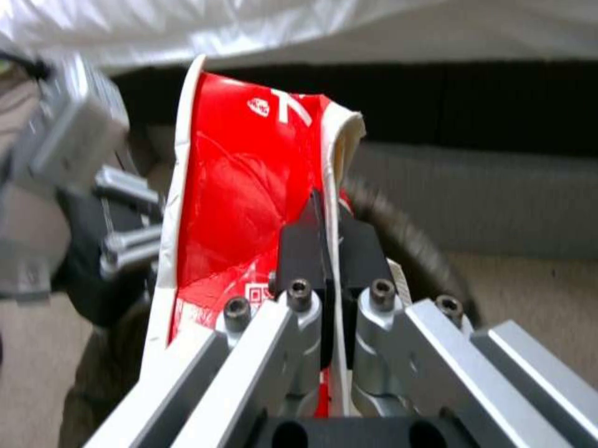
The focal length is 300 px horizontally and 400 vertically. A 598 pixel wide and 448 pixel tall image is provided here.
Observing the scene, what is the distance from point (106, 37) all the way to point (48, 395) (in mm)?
557

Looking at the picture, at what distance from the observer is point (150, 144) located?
0.888 meters

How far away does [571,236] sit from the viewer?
1.833ft

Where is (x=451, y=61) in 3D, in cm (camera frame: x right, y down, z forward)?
(23.5, -19.0, 47.1)

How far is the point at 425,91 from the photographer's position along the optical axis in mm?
516

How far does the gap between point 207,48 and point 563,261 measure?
726mm

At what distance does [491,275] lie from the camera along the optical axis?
597 mm

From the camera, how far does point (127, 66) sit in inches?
21.69

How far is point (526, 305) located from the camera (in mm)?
548

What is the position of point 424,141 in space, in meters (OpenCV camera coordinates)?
(0.232, -0.115, 0.568)

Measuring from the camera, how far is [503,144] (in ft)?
1.718

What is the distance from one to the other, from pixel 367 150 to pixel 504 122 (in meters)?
0.234

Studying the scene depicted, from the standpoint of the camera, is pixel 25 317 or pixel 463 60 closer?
pixel 463 60

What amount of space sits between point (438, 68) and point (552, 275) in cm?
37.7

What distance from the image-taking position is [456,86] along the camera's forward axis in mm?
495

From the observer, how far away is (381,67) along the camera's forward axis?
0.516 metres

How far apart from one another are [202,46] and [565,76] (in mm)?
560

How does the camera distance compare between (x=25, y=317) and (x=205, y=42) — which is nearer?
(x=205, y=42)

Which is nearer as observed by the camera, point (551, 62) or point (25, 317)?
point (551, 62)

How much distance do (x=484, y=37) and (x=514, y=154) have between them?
0.188m

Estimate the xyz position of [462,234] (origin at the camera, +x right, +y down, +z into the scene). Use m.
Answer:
(0.334, 0.018, 0.623)
